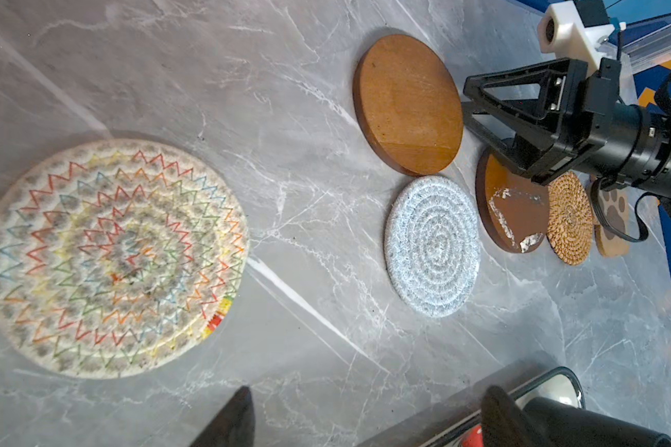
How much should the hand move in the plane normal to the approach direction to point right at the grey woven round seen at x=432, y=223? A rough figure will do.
right 0.05m / down 0.05m
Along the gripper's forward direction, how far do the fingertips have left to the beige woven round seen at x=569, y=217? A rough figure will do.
0.30m
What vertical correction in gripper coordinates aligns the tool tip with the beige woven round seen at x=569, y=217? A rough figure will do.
down 0.10m
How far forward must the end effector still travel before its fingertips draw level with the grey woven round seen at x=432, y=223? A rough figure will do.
0.18m
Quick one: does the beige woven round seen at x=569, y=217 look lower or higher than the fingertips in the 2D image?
higher
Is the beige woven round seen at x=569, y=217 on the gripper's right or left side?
right
